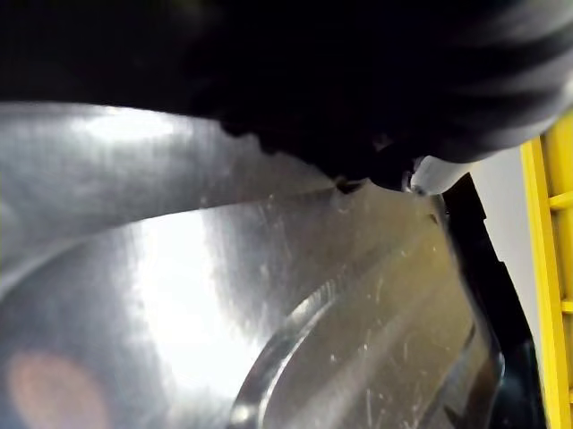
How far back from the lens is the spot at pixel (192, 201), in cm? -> 6.3 cm.
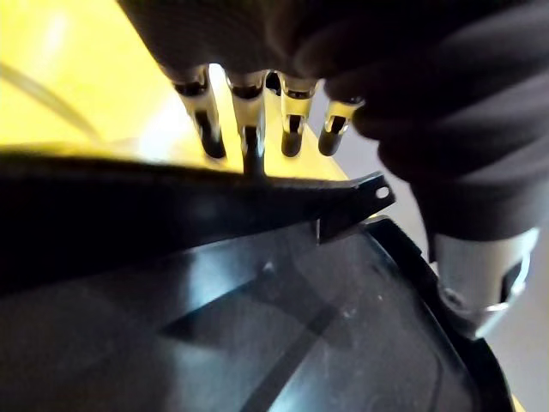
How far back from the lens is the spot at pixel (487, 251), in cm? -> 6.5 cm.
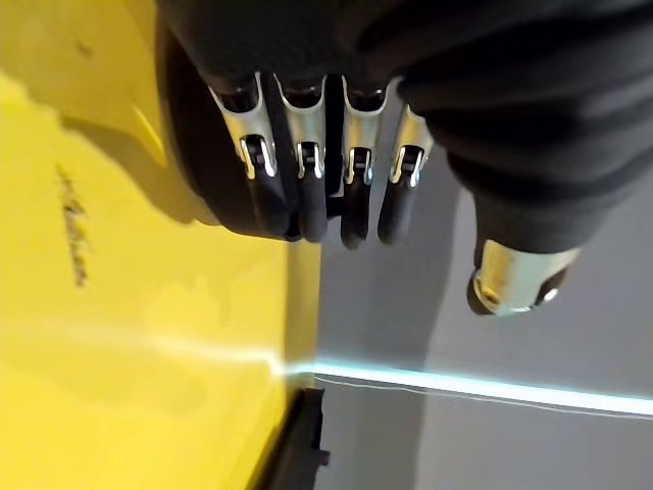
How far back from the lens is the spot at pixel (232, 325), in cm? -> 20.5 cm.
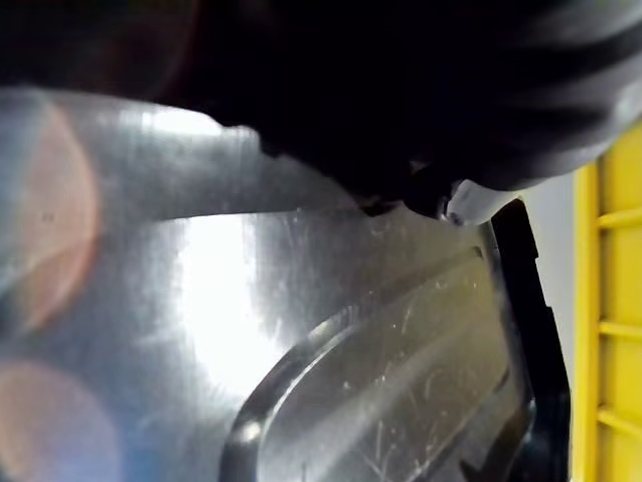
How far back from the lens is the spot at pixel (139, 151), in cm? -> 6.7 cm.
